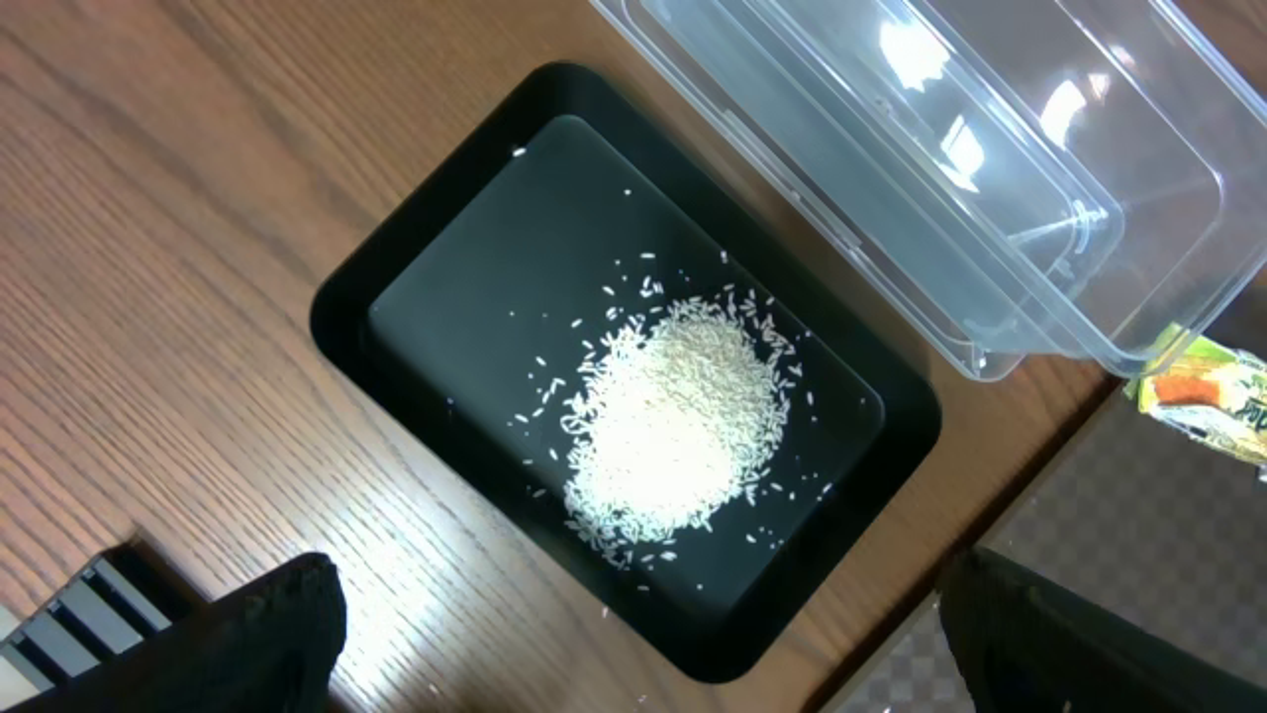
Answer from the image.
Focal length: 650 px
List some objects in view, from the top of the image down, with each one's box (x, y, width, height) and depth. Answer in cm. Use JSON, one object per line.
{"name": "clear plastic container", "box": [594, 0, 673, 380], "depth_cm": 36.8}
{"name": "black rectangular tray", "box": [311, 63, 629, 618], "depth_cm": 34.0}
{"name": "white rice pile", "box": [562, 297, 232, 269], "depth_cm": 34.8}
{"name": "yellow food packet", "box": [1126, 337, 141, 130], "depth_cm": 36.4}

